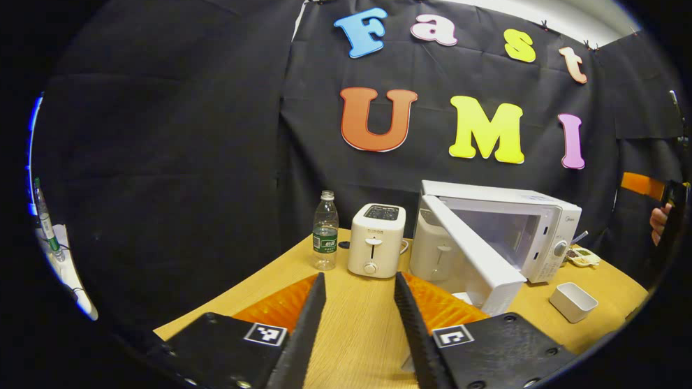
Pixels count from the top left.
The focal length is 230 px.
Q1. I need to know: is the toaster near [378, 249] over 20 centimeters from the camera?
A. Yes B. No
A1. A. Yes

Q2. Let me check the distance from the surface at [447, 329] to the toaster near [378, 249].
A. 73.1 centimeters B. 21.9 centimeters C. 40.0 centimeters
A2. C. 40.0 centimeters

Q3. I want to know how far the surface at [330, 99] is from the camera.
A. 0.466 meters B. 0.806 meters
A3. B. 0.806 meters

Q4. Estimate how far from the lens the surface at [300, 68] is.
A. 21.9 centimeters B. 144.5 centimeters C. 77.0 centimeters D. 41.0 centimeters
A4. C. 77.0 centimeters

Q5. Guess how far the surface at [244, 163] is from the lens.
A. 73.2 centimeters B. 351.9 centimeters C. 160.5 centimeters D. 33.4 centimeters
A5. A. 73.2 centimeters

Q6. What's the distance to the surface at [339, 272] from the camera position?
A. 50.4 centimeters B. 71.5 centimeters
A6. A. 50.4 centimeters

